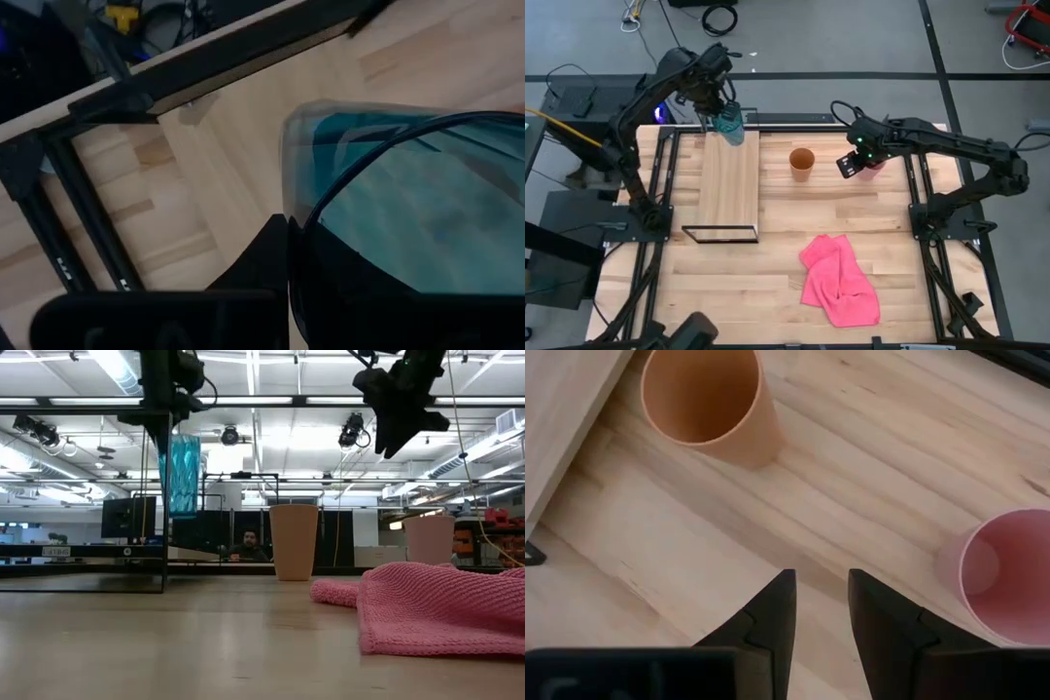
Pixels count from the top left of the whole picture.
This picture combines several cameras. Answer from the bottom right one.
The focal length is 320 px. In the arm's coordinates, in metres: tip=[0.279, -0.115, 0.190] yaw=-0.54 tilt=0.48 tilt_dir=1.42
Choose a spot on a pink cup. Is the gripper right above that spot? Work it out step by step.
Pink cup: at (1033, 573)
Spot straight below the gripper: (849, 563)
Offset right in the picture ≈ 0.139 m
Offset up in the picture ≈ -0.006 m
Picture right, in the arm's axes = (cos(yaw), sin(yaw)) = (cos(-0.54), sin(-0.54)) = (0.858, -0.514)
Picture up, in the arm's axes = (-sin(yaw), cos(yaw)) = (0.514, 0.858)
Move = offset right × picture right + offset up × picture up = 0.139 × (0.858, -0.514) + (-0.006) × (0.514, 0.858) = (0.116, -0.077) m
New position = tip + move = (0.279, -0.115) + (0.116, -0.077) = (0.395, -0.192) m
Length of the move = √(0.116² + (-0.077)²) = 0.139 m
Lined up (within 0.02 m)? 0.139 ≥ 0.02, so no
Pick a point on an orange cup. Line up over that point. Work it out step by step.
Orange cup: at (704, 404)
Spot straight below the gripper: (849, 563)
Offset right in the picture ≈ -0.116 m
Offset up in the picture ≈ 0.135 m
Picture right, in the arm's axes = (cos(yaw), sin(yaw)) = (cos(-0.54), sin(-0.54)) = (0.858, -0.514)
Picture up, in the arm's axes = (-sin(yaw), cos(yaw)) = (0.514, 0.858)
Move = offset right × picture right + offset up × picture up = -0.116 × (0.858, -0.514) + 0.135 × (0.514, 0.858) = (-0.030, 0.175) m
New position = tip + move = (0.279, -0.115) + (-0.030, 0.175) = (0.249, 0.060) m
Length of the move = √((-0.030)² + 0.175²) = 0.178 m
Lined up before the move (within 0.02 m)? 0.178 ≥ 0.02, so no
